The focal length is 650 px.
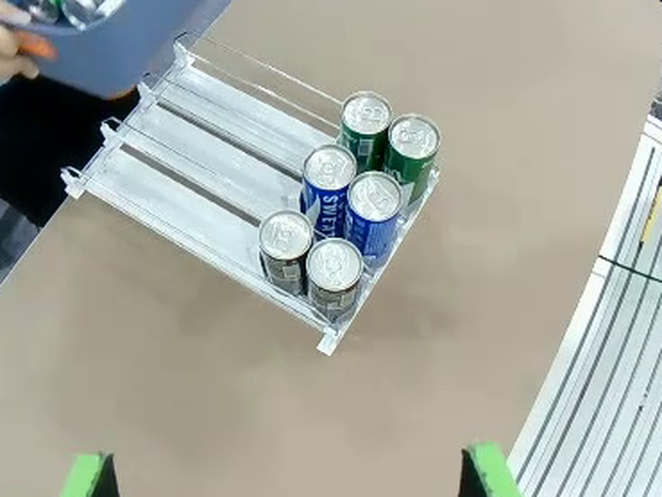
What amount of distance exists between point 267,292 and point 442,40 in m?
0.435

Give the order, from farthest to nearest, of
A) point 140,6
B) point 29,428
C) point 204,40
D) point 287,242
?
point 204,40 > point 29,428 > point 287,242 > point 140,6

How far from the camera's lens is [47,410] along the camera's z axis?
64.8 centimetres

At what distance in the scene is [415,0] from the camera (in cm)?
88.1

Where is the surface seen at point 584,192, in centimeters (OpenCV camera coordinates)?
(32.0, -7.2, 77.0)

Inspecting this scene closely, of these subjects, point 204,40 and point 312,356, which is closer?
point 312,356

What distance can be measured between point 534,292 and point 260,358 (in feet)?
1.047

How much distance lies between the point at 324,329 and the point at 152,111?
36.2 centimetres

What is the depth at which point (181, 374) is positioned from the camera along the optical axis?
670 millimetres

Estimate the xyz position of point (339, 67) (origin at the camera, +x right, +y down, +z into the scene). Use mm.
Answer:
(12, -240, 830)

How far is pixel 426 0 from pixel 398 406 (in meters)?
0.574

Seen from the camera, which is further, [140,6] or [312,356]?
[312,356]

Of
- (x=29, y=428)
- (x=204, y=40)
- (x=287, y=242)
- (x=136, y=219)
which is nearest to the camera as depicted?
(x=287, y=242)

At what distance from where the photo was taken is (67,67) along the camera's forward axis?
1.769ft

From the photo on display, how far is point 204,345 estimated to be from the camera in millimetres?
683

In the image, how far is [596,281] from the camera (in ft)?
2.856

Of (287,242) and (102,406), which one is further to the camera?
(102,406)

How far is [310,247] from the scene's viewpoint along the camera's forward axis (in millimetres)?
598

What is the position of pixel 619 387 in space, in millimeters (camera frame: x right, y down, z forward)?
(400, 188, 813)

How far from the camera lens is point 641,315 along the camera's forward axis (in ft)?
2.798

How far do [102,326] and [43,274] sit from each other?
10.3 cm

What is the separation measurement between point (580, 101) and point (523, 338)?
0.352m

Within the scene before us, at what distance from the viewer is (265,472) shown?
633mm
